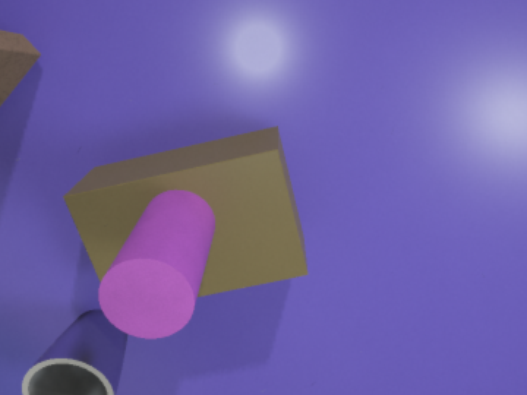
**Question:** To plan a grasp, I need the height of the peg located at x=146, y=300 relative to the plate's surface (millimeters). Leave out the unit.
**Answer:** 67

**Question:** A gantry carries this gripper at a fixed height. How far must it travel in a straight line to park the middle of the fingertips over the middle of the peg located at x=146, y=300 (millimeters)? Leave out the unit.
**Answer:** 49

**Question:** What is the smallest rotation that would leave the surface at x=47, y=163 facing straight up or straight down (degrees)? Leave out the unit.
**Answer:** 0

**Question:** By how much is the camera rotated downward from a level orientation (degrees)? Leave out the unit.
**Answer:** 67

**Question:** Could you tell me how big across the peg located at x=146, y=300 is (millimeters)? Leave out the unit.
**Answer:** 36

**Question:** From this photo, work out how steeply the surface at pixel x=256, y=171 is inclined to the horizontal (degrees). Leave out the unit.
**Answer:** 0

